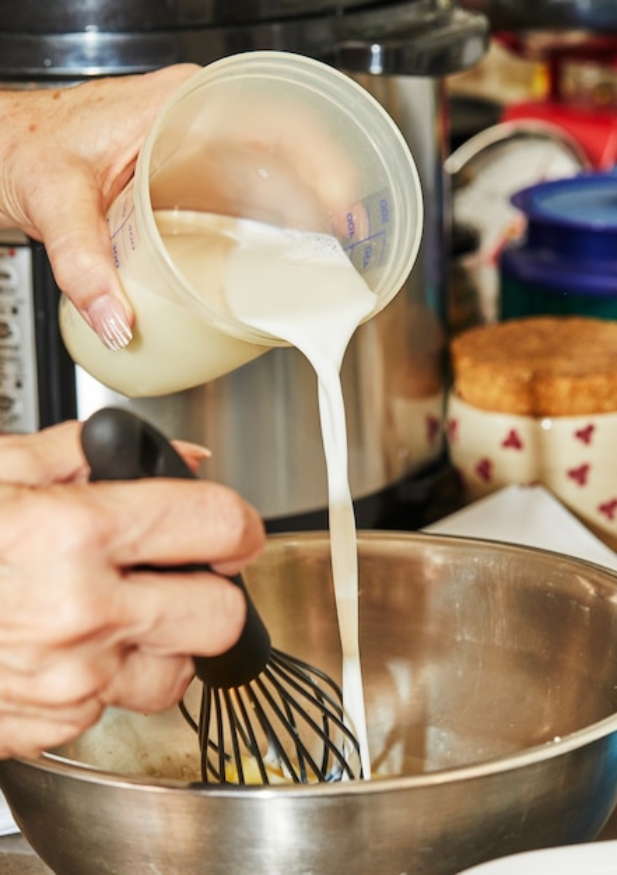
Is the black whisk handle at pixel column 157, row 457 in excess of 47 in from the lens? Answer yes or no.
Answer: No
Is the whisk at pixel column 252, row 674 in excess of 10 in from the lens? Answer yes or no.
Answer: Yes
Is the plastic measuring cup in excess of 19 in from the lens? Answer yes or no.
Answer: Yes
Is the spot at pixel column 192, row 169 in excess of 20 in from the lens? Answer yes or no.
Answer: Yes
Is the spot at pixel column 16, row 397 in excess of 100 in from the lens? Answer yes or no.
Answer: No
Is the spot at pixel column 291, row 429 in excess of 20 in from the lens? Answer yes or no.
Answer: Yes
